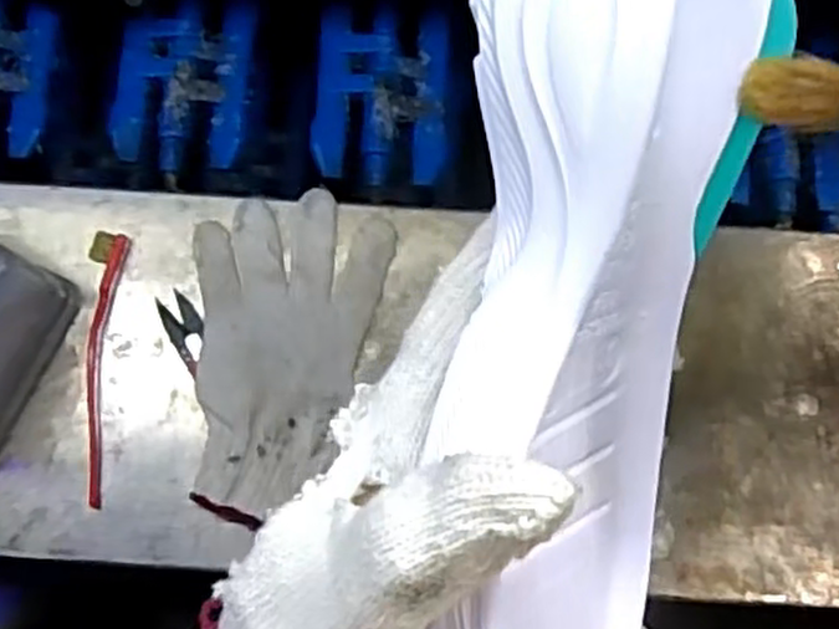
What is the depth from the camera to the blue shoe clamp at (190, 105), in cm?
63.7
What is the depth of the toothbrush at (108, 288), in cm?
56.2
